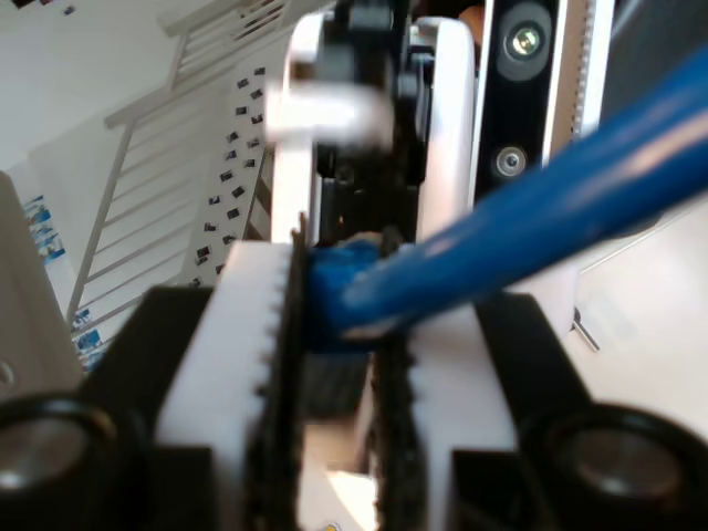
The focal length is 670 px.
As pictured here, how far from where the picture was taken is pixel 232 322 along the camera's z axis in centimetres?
8.6

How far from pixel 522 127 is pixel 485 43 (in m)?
0.02

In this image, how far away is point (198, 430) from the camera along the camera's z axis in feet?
0.22

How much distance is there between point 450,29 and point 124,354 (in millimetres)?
121

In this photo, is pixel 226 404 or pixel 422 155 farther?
pixel 422 155

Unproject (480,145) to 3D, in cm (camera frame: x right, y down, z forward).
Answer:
(2.9, -2.9, 16.7)

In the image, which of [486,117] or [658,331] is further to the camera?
[658,331]

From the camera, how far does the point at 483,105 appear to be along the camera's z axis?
0.17 meters

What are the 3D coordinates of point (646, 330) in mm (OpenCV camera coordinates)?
(539, 127, 1286)

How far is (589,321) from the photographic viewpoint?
1.32 m

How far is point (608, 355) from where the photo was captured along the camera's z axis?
1.29 metres

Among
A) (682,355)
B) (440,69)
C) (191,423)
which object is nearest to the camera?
(191,423)

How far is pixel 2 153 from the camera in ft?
8.73

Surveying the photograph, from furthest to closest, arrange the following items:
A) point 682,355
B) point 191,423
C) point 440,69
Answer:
point 682,355 → point 440,69 → point 191,423

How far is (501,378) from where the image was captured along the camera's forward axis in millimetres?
76

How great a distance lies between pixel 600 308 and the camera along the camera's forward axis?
1320 millimetres

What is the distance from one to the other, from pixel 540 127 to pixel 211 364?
0.375 ft

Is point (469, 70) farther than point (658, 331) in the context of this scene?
No

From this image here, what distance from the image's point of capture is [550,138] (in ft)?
0.54

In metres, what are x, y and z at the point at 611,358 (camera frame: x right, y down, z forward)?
(0.473, 0.182, 1.287)

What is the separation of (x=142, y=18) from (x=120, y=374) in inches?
117.50

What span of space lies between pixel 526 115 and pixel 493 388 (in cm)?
10.6

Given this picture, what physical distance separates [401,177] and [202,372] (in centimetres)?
10.0
